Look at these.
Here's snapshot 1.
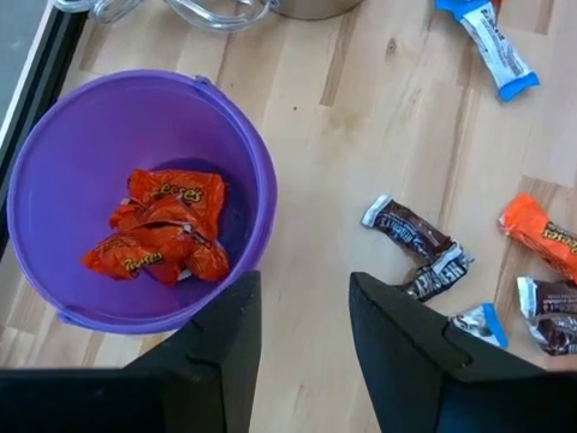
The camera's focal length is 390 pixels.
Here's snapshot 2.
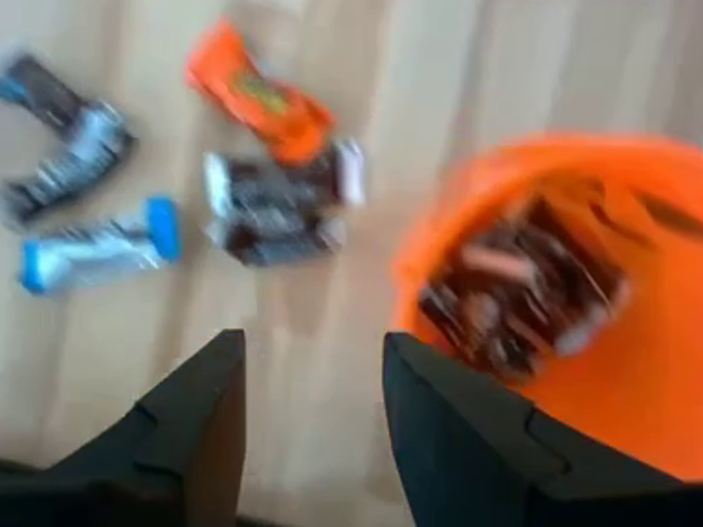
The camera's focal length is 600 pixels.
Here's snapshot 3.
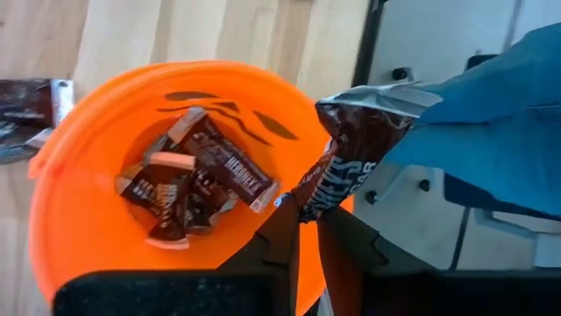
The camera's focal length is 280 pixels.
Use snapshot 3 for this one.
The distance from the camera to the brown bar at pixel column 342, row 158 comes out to 8.0 cm.
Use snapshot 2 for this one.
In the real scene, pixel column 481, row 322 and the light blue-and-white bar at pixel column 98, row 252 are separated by 19.7 cm, point to point.
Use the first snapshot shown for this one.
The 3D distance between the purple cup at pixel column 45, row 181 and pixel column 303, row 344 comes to 21.7 cm.
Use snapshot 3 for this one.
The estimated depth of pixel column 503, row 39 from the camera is 175.7 cm.
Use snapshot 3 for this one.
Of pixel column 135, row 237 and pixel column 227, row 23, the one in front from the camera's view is pixel column 135, row 237.
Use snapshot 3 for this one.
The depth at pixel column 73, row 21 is 19.0 cm.
